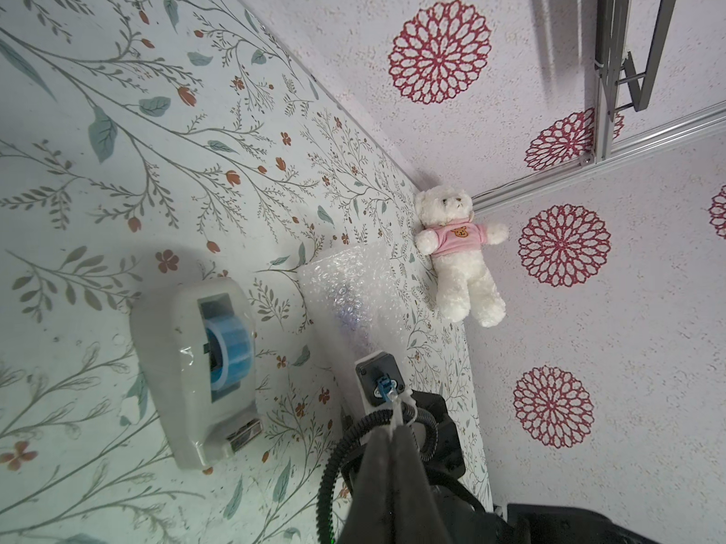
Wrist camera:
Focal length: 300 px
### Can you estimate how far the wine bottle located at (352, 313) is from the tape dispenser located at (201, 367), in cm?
17.3 centimetres

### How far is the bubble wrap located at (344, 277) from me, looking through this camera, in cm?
35.3 centimetres

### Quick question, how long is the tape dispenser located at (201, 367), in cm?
10.4 centimetres

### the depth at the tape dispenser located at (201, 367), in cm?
19.1 centimetres

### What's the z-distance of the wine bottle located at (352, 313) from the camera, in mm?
347 millimetres

